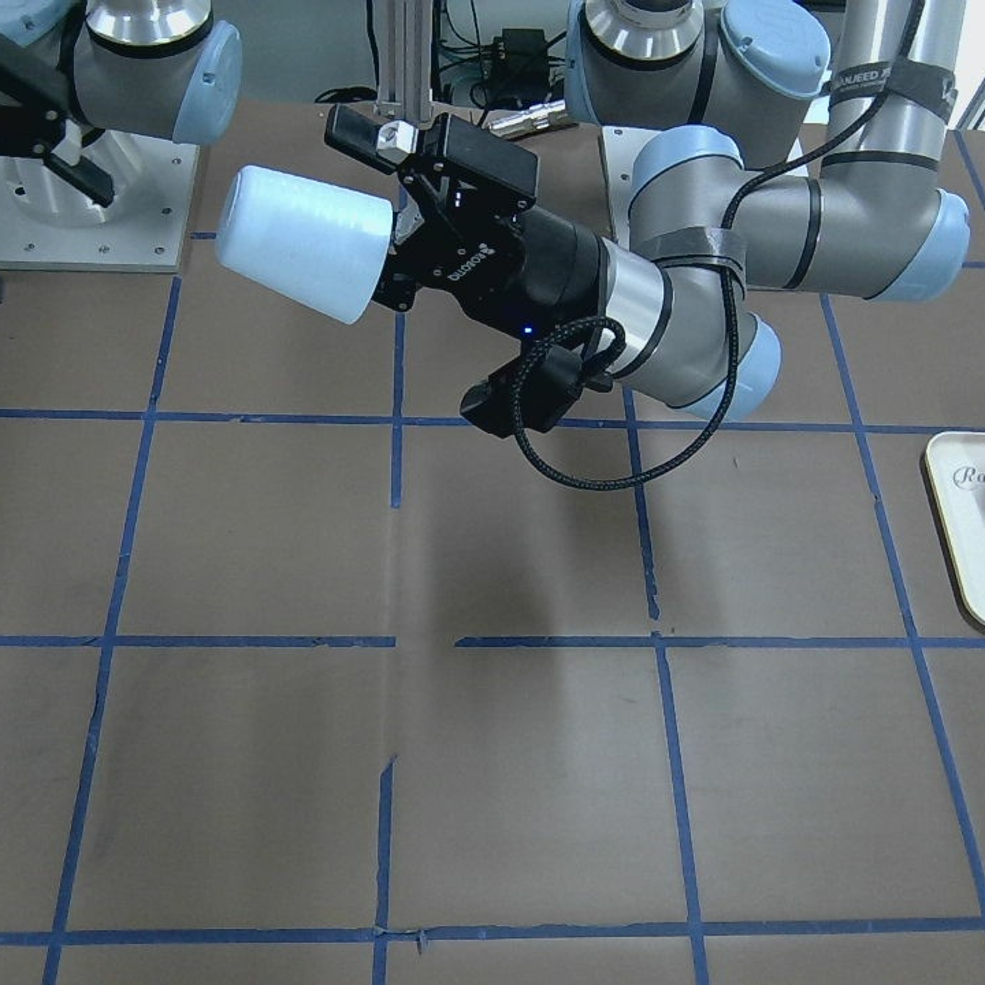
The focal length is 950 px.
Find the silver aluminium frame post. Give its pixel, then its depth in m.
(405, 48), 1.109 m
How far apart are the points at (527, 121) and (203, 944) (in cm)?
96.7
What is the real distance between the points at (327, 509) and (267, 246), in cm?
41.6
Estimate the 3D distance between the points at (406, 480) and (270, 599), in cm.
17.8
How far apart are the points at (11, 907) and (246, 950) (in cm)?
18.5
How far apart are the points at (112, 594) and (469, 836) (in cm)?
38.6
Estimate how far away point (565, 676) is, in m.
0.841
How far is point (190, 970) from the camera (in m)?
0.715
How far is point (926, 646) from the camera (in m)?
0.871
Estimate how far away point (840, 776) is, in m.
0.811
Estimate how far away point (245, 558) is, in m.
0.891
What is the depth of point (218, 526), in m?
0.903
